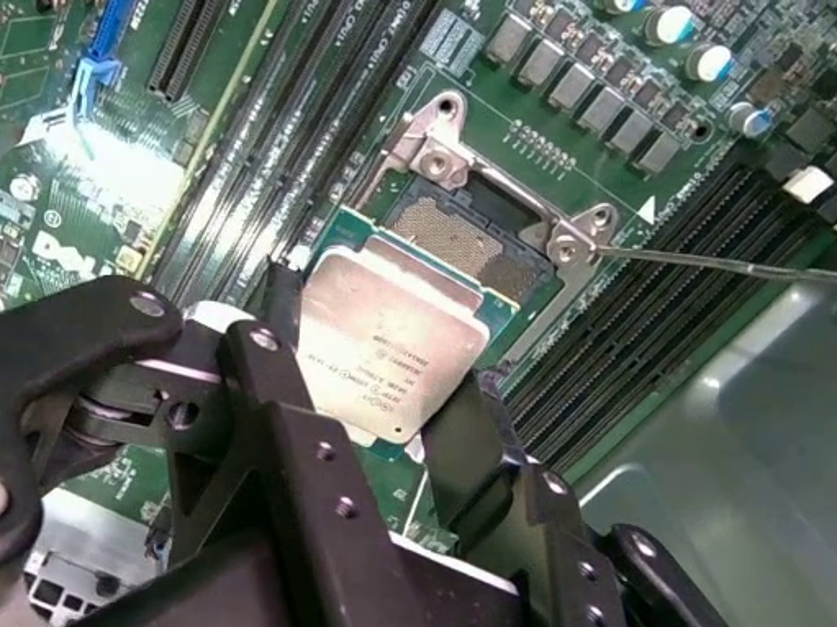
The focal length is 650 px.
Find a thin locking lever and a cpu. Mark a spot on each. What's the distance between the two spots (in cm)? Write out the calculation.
Thin locking lever: at (716, 262), depth ≈ 14.9 cm
Cpu: at (387, 346), depth ≈ 14.5 cm
Difference in the image plane ≈ 7.9 cm
Depth difference = 14.9 - 14.5 = 0.4 cm
Straight-line distance = √(difference in the image plane² + depth difference²) = √(7.9² + 0.4²) = 7.9 cm
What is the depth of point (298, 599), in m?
0.067
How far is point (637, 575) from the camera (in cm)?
10.6
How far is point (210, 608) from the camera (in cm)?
6.4
